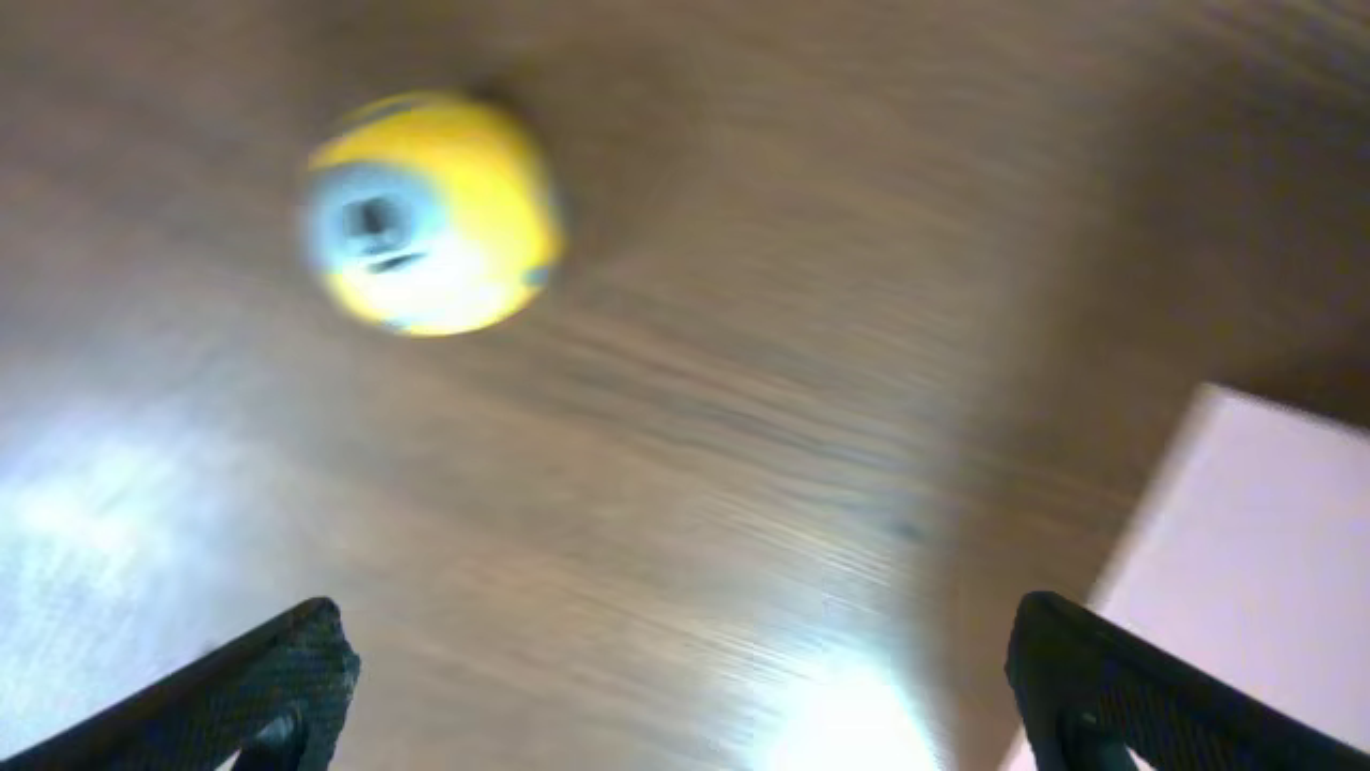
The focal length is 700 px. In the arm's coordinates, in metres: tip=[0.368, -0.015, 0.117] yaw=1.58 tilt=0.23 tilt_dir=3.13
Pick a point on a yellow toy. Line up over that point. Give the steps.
Yellow toy: pixel (435, 236)
Spot straight below the gripper: (683, 400)
Gap right in the image: about -0.056 m
Gap up in the image: about 0.052 m
Image right, in the arm's axes = (cos(yaw), sin(yaw)) = (cos(1.58), sin(1.58)) = (-0.009, 1.000)
Image up, in the arm's axes = (-sin(yaw), cos(yaw)) = (-1.000, -0.009)
Move = gap right * image right + gap up * image up = -0.056 * (-0.009, 1.000) + 0.052 * (-1.000, -0.009) = (-0.051, -0.056) m
Target = tip + move = (0.368, -0.015) + (-0.051, -0.056) = (0.317, -0.071) m
Distance to move = sqrt((-0.051)^2 + (-0.056)^2) = 0.076 m
Lined up before moving (within 0.02 m)? 0.076 >= 0.02, so no
